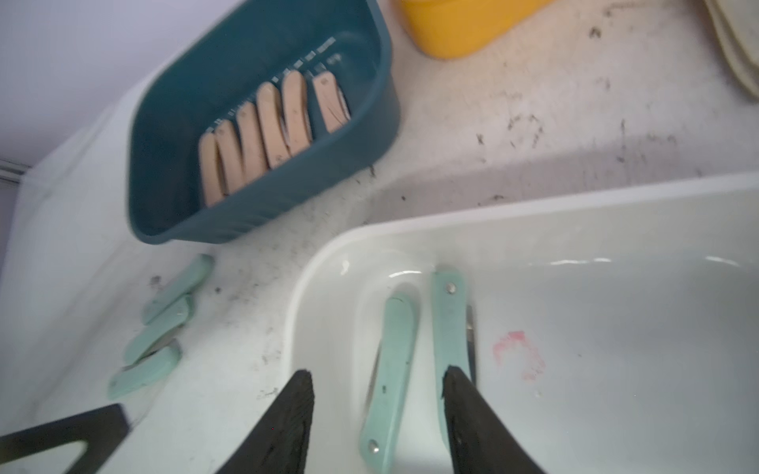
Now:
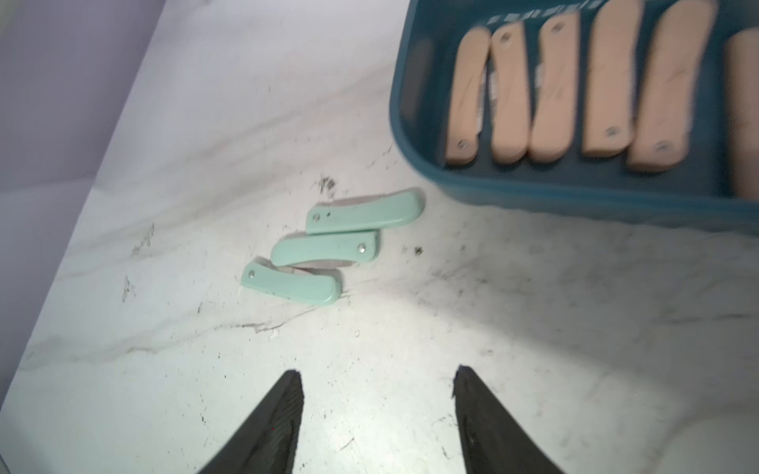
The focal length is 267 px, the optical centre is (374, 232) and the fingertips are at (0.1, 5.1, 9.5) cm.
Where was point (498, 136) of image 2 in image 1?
[229, 189]
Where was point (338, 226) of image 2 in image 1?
[162, 306]
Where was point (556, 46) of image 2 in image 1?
[245, 124]
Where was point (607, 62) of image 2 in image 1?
[267, 122]
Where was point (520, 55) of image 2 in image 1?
[230, 138]
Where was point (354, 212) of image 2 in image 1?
[170, 289]
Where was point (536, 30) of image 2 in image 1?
[235, 120]
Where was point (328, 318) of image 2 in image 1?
[177, 379]
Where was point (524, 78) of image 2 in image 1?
[234, 149]
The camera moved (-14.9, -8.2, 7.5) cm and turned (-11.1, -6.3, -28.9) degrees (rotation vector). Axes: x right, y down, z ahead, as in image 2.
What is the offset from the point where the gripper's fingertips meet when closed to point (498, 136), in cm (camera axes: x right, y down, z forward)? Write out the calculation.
In image 1: (229, 189)
Lens distortion: small
With the camera's turn undone = (229, 189) rotated by (11.1, 6.3, 28.9) degrees = (307, 78)
Shift in x = 307 - 498 = -191 px
Pixels from centre = 307 - 374 = -67 px
Depth = (focal length * move right - pixels from centre * move ahead) / shift = (267 * (-14.9) - (-67) * 7.5) / (-191) = (-3978.3 - (-502.5)) / (-191) = -3475.8 / (-191) = 18.2 cm
Right of the camera ≈ 8.5 cm
Down from the camera ≈ -6.2 cm
Offset = (right, down, depth) - fingertips = (8.5, -6.2, 18.2) - (0.1, 5.1, 9.5) = (8.4, -11.3, 8.7) cm
Would the fingertips close on that exact spot? no
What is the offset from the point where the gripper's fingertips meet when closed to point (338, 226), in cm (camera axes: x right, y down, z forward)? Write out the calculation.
In image 1: (162, 306)
Lens distortion: small
With the camera's turn undone = (162, 306) rotated by (11.1, 6.3, 28.9) degrees = (209, 156)
Shift in x = 209 - 338 = -129 px
Pixels from centre = 209 - 374 = -165 px
Depth = (focal length * move right - pixels from centre * move ahead) / shift = (267 * (-14.9) - (-165) * 7.5) / (-129) = (-3978.3 - (-1237.5)) / (-129) = -2740.8 / (-129) = 21.2 cm
Right of the camera = (x - centre x) * depth / focal length = (338 - 374) * 21.2 / 267 = -2.9 cm
Down from the camera = (y - centre y) * depth / focal length = (226 - 232) * 21.2 / 267 = -0.5 cm
Offset = (right, down, depth) - fingertips = (-2.9, -0.5, 21.2) - (0.1, 5.1, 9.5) = (-3.0, -5.6, 11.7) cm
Would the fingertips close on that exact spot? no
